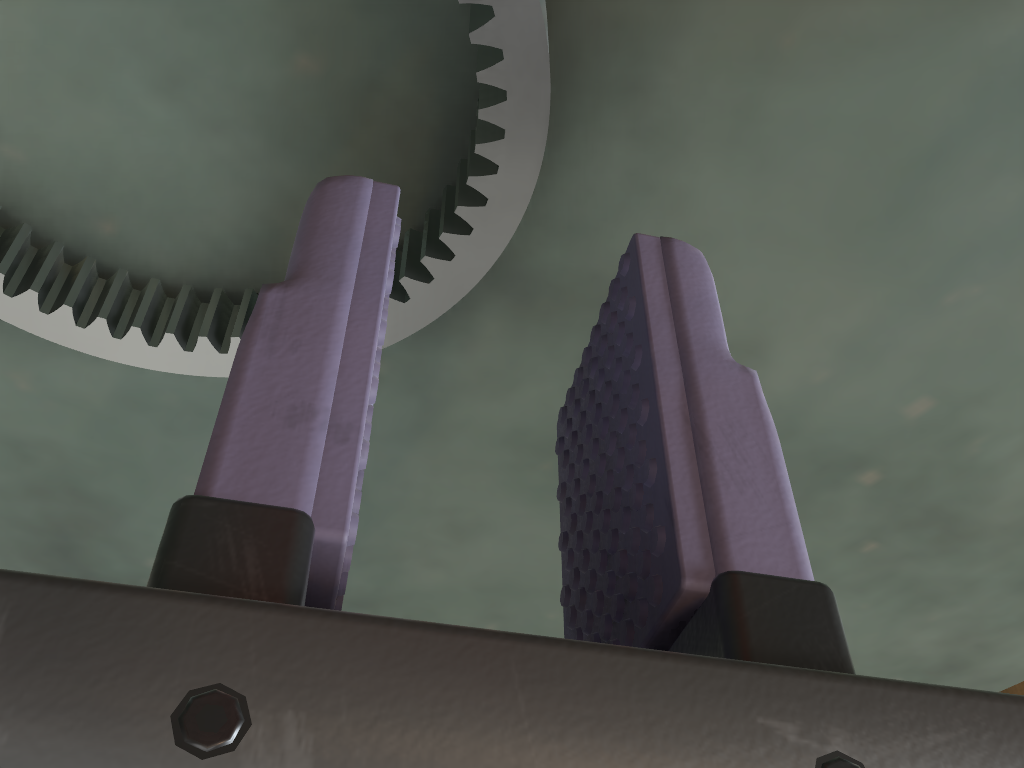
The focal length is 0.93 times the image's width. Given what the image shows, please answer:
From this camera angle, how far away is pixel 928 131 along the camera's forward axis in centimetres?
16.3

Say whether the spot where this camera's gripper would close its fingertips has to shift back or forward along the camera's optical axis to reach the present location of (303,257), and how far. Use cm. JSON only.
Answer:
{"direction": "back", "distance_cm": 2.9}

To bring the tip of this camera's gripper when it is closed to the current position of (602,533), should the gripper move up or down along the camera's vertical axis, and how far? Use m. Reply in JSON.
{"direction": "down", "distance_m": 0.027}

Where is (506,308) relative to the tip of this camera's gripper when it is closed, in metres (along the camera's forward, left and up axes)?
(0.061, -0.002, 0.006)

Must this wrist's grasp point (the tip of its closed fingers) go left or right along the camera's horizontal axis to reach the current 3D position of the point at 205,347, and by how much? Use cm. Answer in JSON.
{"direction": "left", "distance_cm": 5.5}

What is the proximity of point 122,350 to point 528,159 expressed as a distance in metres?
0.09

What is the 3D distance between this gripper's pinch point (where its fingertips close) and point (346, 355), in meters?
0.04

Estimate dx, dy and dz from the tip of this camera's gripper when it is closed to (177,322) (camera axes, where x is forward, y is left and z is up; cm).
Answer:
(4.9, 6.0, 0.2)

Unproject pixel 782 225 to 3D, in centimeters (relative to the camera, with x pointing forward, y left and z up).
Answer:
(17.7, -5.0, 3.0)

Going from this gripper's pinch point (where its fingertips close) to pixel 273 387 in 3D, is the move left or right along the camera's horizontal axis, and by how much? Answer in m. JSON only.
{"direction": "left", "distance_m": 0.019}

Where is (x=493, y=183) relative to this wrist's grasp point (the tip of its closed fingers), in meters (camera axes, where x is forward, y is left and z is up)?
(0.023, 0.000, 0.023)

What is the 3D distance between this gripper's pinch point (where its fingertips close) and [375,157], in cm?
5.1

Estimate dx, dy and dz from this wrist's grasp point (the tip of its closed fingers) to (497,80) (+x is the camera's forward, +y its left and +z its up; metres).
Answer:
(0.010, -0.001, 0.036)

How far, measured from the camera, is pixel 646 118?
0.529ft

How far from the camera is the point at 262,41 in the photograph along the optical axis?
151 millimetres

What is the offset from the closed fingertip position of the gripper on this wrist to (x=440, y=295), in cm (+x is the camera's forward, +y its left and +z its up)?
(4.0, 1.0, 0.7)

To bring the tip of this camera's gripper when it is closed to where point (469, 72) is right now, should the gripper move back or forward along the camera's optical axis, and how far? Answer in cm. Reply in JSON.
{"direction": "forward", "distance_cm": 2.4}

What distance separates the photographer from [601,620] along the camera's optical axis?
0.10m
